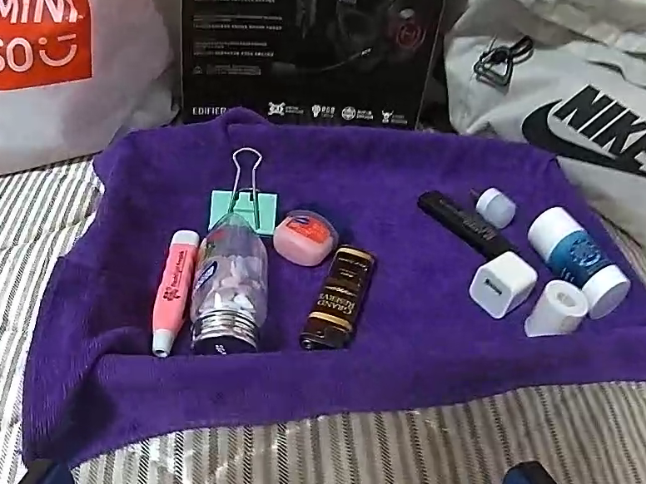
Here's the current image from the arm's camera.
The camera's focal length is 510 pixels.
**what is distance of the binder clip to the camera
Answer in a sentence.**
The binder clip is at a depth of 0.312 m.

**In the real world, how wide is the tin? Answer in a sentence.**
The width across the tin works out to 0.034 m.

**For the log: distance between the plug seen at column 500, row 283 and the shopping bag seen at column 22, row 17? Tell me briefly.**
Straight-line distance, the plug to the shopping bag: 0.340 m.

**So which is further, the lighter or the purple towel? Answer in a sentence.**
Depth comparison of the lighter and the purple towel: the farther is the lighter.

